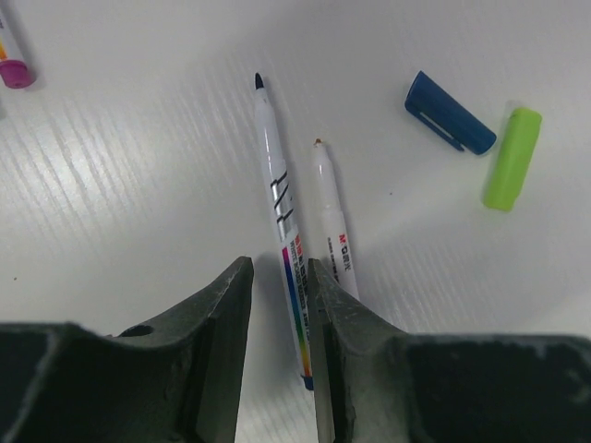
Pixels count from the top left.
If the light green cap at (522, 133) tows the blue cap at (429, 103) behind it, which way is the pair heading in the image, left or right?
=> right
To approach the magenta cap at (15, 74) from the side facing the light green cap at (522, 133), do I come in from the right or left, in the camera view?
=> right
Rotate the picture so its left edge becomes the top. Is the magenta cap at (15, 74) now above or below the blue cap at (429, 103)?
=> above
